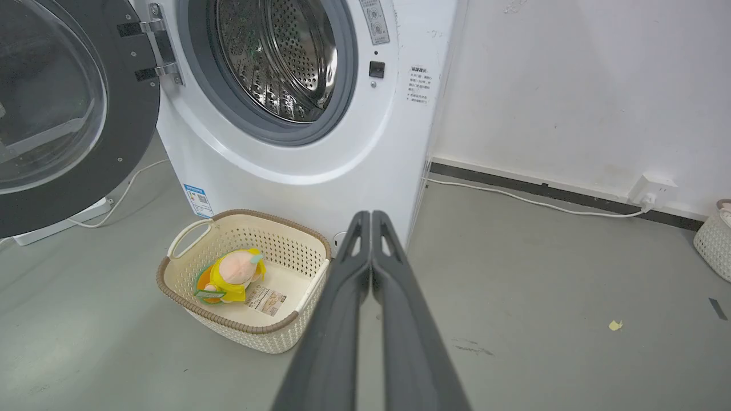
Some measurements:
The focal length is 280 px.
Say the depth of the surface at (545, 359). Tell me briefly.
Answer:
The depth is 0.589 metres.
Which of the surface at (208, 96) and the surface at (493, 301) is at the front, depth-wise? Tell me briefly.
Answer:
The surface at (208, 96) sits closer.
Work out how far the surface at (555, 45) is from the camera's viewpoint. Tell me briefly.
Answer:
The depth is 0.728 metres.
What's the depth of the surface at (483, 67) in this frame? Tell me briefly.
Answer:
That's 0.814 metres.
I need to know which of the surface at (112, 235) and the surface at (657, 328) is farther from the camera. Tell me briefly.
Answer:
Looks like the surface at (112, 235).
What is the Euclidean distance between the surface at (545, 359) and the surface at (112, 235)? Tell me briefly.
Answer:
Just about 1.151 metres.
